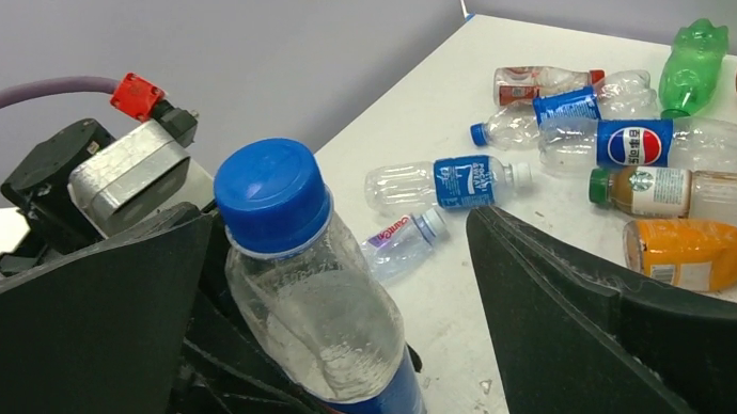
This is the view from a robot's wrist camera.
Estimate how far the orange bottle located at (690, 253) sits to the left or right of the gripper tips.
Right: 31.3 cm.

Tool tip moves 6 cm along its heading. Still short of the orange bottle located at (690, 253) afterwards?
Yep.

